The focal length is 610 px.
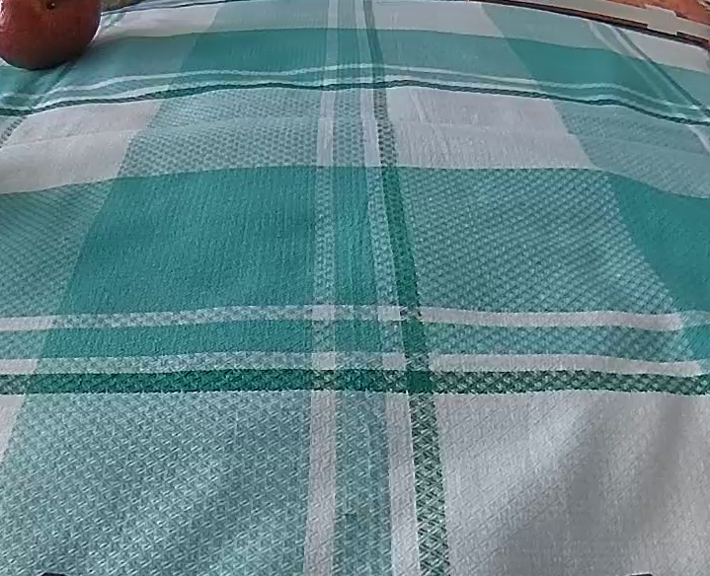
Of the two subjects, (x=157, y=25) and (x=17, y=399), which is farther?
(x=157, y=25)

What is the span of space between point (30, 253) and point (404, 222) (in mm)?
121

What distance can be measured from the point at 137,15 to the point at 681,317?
1.312 feet

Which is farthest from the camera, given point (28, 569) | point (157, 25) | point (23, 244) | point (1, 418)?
point (157, 25)

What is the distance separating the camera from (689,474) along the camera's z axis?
0.402 feet

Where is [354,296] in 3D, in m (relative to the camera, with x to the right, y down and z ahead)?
(0.000, 0.002, 0.165)

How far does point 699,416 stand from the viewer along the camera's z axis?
0.135 m

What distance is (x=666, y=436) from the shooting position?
0.131 m

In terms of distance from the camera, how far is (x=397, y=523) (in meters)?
0.115

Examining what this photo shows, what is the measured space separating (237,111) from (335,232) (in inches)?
3.87

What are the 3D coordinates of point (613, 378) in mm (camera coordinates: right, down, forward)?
(66, 21, 144)

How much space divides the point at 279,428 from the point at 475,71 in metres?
0.229

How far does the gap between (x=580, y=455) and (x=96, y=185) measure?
186 mm

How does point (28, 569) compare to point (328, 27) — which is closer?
point (28, 569)

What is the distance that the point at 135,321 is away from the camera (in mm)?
158

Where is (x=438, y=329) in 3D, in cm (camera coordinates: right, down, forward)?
(2.2, 1.1, 15.6)

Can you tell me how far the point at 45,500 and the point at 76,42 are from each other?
0.298 meters

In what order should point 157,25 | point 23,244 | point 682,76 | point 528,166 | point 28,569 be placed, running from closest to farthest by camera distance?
point 28,569, point 23,244, point 528,166, point 682,76, point 157,25

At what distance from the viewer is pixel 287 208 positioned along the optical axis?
0.645ft

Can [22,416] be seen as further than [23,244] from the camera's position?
No

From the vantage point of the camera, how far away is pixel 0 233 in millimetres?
192

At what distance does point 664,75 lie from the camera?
0.324m

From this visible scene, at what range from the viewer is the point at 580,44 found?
1.140ft
